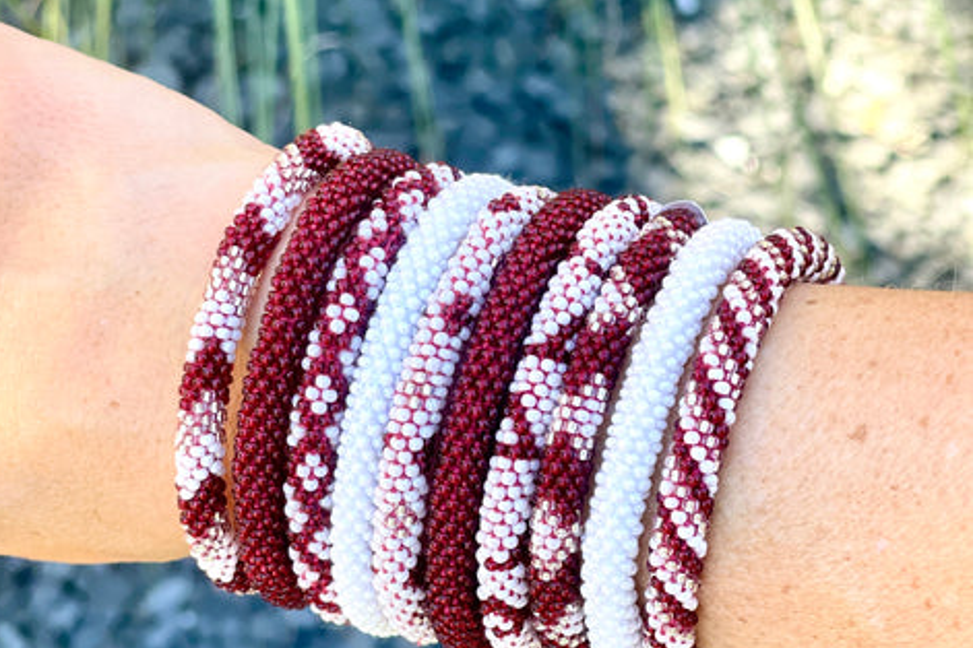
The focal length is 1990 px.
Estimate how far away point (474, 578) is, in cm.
29.6
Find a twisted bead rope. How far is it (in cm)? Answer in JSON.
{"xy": [534, 424], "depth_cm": 28.8}
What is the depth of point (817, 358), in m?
0.286
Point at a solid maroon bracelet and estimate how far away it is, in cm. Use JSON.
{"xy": [486, 413], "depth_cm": 29.0}
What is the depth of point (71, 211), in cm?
33.3
